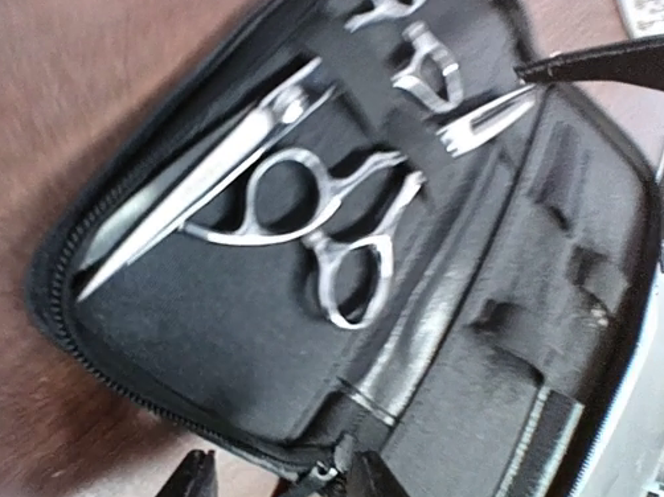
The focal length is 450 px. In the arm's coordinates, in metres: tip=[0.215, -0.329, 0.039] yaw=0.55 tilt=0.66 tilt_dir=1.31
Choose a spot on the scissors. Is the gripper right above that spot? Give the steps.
Scissors: pixel (330, 251)
Where the gripper would land: (239, 434)
Offset right in the image: about 0.027 m
Offset up in the image: about 0.050 m
Image right, in the arm's axes = (cos(yaw), sin(yaw)) = (cos(0.55), sin(0.55)) = (0.853, 0.523)
Image up, in the arm's axes = (-sin(yaw), cos(yaw)) = (-0.523, 0.853)
Move = offset right * image right + offset up * image up = 0.027 * (0.853, 0.523) + 0.050 * (-0.523, 0.853) = (-0.003, 0.057) m
New position = tip + move = (0.215, -0.329) + (-0.003, 0.057) = (0.212, -0.272) m
Distance to move = sqrt((-0.003)^2 + 0.057^2) = 0.057 m
Lined up (within 0.02 m)? 0.057 >= 0.02, so no
